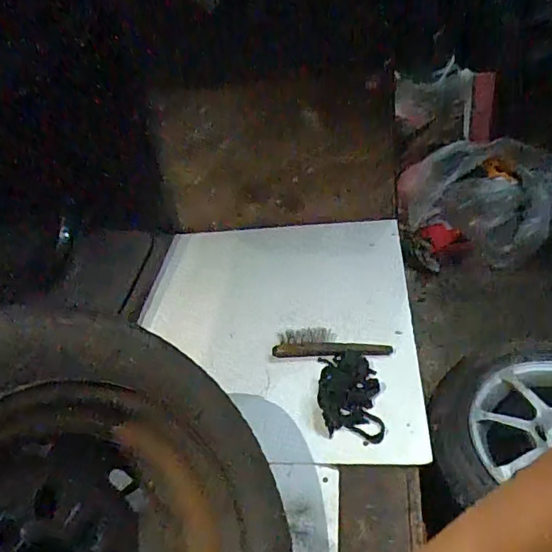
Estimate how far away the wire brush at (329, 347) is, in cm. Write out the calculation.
Edge pixels: (271, 351), (393, 348)
Real span parallel to the image plane ≈ 22.1 cm
Apparent span = sqrt((393 - 271)^2 + (351 - 348)^2) = 122 px
Focal length ≈ 500 px
Depth = focal length * real span / apparent span = 500 * 22.1 / 122 = 90.6 cm
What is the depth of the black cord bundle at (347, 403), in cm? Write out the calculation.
Edge pixels: (351, 351), (351, 431)
Real span parallel to the image plane ≈ 13.2 cm
Apparent span = 431 - 351 = 80 px
Depth = focal length * real span / apparent span = 500 * 13.2 / 80 = 82.5 cm
